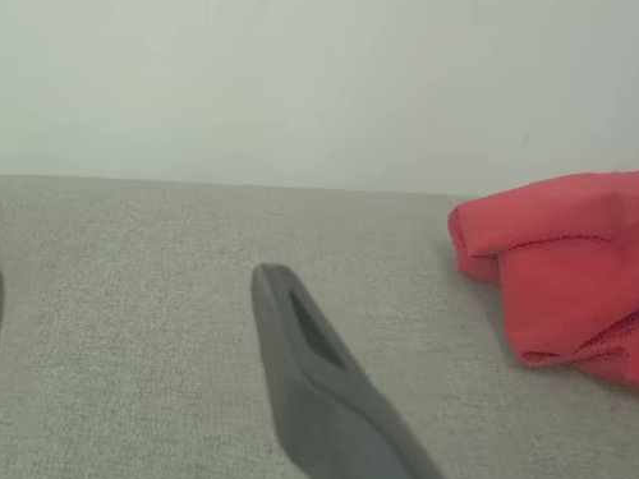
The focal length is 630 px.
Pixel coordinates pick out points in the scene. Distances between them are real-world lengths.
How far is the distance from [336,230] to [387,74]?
0.276 m

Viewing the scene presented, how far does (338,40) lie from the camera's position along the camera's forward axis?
0.639 meters

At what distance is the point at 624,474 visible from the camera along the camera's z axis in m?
0.280

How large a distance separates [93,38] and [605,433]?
54.0cm

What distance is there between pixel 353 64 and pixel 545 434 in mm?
444

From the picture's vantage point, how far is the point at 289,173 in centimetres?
69.3

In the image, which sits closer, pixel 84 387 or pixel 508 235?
pixel 84 387

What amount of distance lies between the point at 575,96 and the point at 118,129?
448 millimetres

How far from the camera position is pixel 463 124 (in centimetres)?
69.1

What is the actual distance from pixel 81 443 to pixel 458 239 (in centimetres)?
24.4

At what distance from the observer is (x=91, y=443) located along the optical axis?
0.803 feet

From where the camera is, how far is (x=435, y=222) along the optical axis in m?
0.466

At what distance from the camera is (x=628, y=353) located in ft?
1.051

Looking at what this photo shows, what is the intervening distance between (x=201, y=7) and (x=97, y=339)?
416 mm

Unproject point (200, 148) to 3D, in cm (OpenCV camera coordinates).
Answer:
(-12.6, -9.9, 66.8)

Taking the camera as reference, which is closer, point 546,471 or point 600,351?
point 546,471

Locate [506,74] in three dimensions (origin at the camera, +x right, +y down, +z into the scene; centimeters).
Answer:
(17.0, -15.6, 67.4)

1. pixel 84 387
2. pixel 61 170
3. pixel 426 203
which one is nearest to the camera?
pixel 84 387

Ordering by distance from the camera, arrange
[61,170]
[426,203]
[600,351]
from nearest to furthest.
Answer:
[600,351] < [426,203] < [61,170]

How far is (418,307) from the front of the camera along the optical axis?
358 mm

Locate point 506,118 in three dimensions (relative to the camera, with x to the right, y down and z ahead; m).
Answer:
(0.175, -0.118, 0.693)

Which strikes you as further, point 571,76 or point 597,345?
point 571,76

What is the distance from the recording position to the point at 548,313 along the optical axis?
0.316 m
